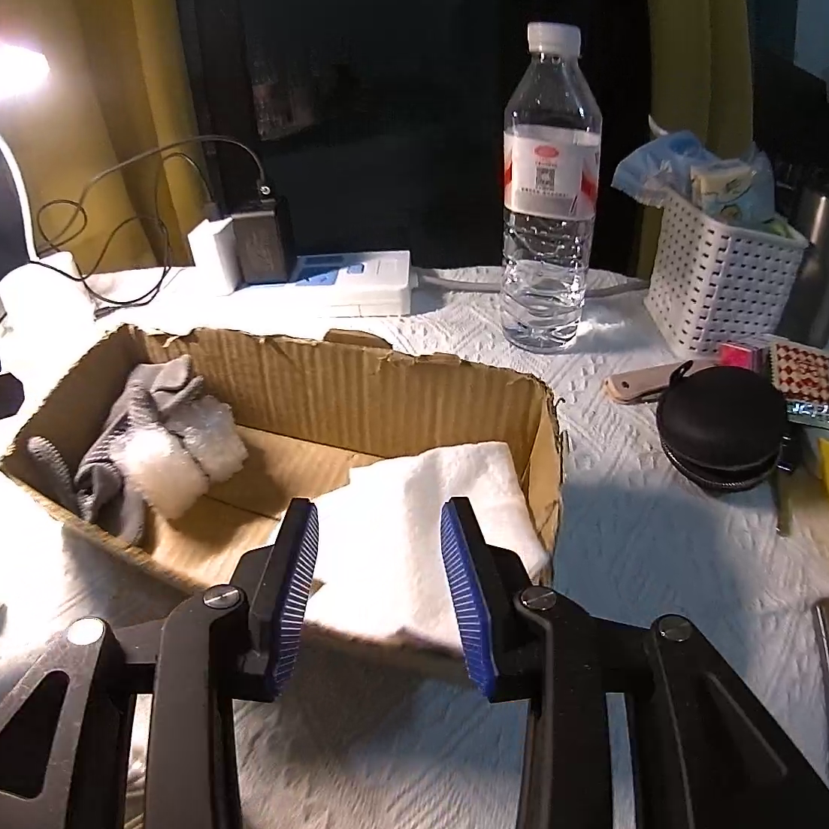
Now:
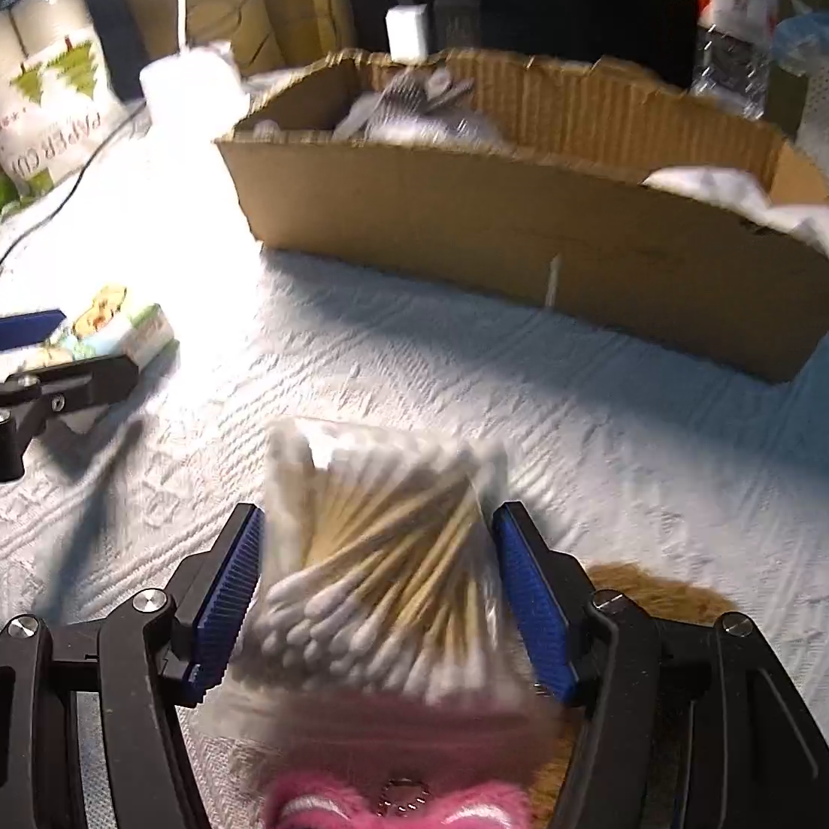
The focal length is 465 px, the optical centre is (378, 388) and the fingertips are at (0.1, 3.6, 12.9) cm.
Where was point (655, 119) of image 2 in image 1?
[393, 387]
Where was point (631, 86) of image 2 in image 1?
[363, 352]
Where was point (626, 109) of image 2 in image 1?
[361, 378]
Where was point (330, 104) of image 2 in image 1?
[113, 374]
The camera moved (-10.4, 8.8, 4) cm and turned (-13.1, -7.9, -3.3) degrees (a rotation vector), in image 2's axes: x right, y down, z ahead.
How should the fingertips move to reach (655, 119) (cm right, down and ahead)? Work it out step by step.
Same point in image 1: (393, 387)
Lens distortion: too large to triangulate
Depth by eye ~ 17.8 cm
Right of the camera ~ 14.3 cm
Down from the camera ~ -13.9 cm
Offset = (right, down, depth) - fingertips = (14.3, -13.9, 17.8) - (0.1, 3.6, 12.9) = (14.2, -17.5, 4.9) cm
Between the fingers? no
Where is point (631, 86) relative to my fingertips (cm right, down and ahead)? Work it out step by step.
Same point in image 1: (363, 352)
Lens distortion: too large to triangulate
Depth by eye ~ 17.2 cm
Right of the camera ~ 12.9 cm
Down from the camera ~ -15.3 cm
Offset = (right, down, depth) - fingertips = (12.9, -15.3, 17.2) - (0.1, 3.6, 12.9) = (12.8, -18.9, 4.3) cm
Between the fingers? no
